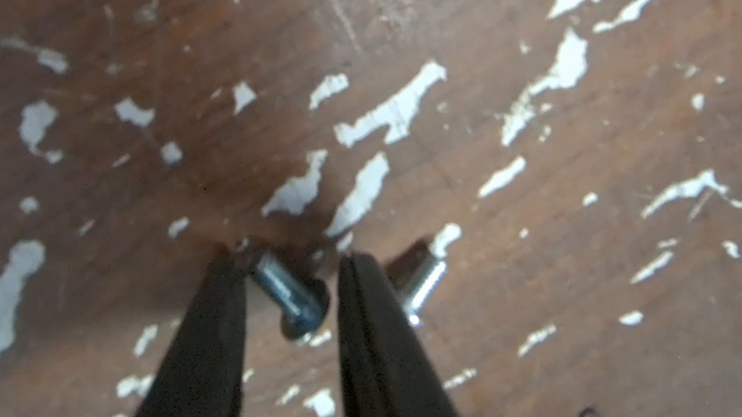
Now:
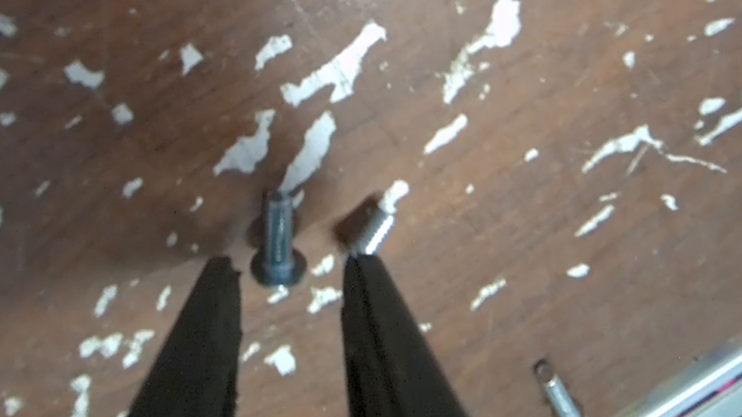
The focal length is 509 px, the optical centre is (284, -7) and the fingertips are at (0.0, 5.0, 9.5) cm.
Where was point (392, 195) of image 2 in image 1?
[443, 239]
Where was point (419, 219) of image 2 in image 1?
[470, 263]
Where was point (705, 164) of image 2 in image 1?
out of view
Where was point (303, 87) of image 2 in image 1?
[357, 128]
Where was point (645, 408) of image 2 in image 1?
out of view
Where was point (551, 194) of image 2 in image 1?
[608, 240]
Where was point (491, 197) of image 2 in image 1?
[545, 242]
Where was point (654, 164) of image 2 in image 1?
[718, 210]
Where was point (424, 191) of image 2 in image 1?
[476, 235]
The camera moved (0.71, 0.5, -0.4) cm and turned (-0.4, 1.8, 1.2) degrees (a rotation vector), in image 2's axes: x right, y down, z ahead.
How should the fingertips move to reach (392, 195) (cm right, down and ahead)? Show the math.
In image 1: (443, 239)
Lens distortion: small
Corrected for the turn = (443, 239) rotated by (0.4, -1.8, -1.2) degrees = (430, 229)
Disparity in x = 430 - 392 = 38 px
Pixels from centre = 430 - 284 = 146 px
Depth = (focal length × move right - pixels from centre × move ahead) / disparity = (509 × 0.71 - 146 × (-0.4)) / 38 = (361.39 - (-58.4)) / 38 = 419.79 / 38 = 11.0 cm
Right of the camera ≈ 2.3 cm
Down from the camera ≈ 4.1 cm
Offset = (right, down, depth) - fingertips = (2.3, 4.1, 11.0) - (0.0, 5.0, 9.5) = (2.3, -0.9, 1.5) cm
Would the fingertips close on that exact spot? no
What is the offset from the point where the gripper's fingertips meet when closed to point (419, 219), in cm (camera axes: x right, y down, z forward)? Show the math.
In image 1: (470, 263)
Lens distortion: small
Corrected for the turn = (470, 263) rotated by (0.4, -1.8, -1.2) degrees = (457, 252)
Disparity in x = 457 - 419 = 38 px
Pixels from centre = 457 - 284 = 173 px
Depth = (focal length × move right - pixels from centre × move ahead) / disparity = (509 × 0.71 - 173 × (-0.4)) / 38 = (361.39 - (-69.2)) / 38 = 430.59 / 38 = 11.3 cm
Right of the camera ≈ 3.0 cm
Down from the camera ≈ 4.7 cm
Offset = (right, down, depth) - fingertips = (3.0, 4.7, 11.3) - (0.0, 5.0, 9.5) = (3.0, -0.3, 1.8) cm
Would the fingertips close on that exact spot? no
